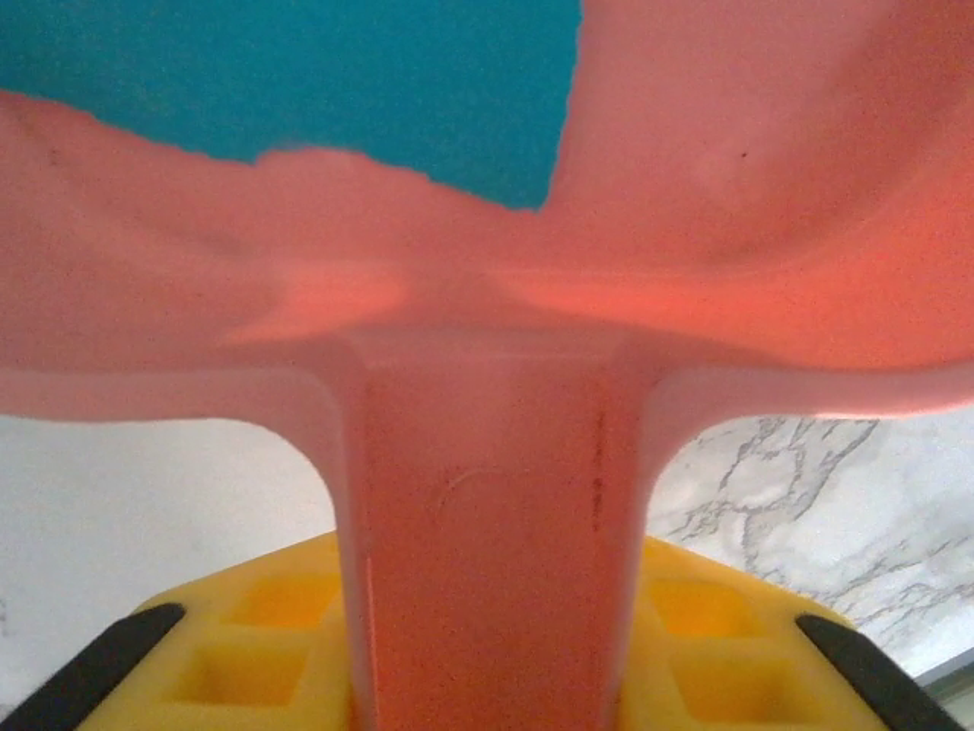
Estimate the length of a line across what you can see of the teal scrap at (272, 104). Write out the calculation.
Physical size ≈ 6.6 cm
Endpoints: (66, 104), (566, 104)
Size in pixels = 566 − 66 = 500 px
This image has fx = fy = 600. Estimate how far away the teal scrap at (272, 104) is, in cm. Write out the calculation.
Distance = focal length × physical size ÷ size in pixels = 600 × 6.6 ÷ 500 = 7.9 cm
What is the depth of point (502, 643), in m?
0.056
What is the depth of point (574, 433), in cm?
5.2
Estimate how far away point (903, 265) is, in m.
0.068
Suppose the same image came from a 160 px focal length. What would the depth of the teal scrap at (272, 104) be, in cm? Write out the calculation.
Distance = focal length × physical size ÷ size in pixels = 160 × 6.6 ÷ 500 = 2.1 cm
